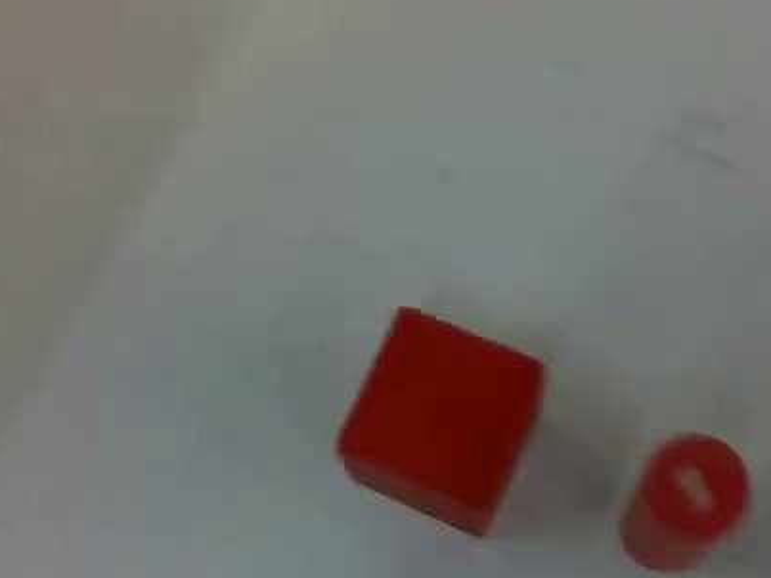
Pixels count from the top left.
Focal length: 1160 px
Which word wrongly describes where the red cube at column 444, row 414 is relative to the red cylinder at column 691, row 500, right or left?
right
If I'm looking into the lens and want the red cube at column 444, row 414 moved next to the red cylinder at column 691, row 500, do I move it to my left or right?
left
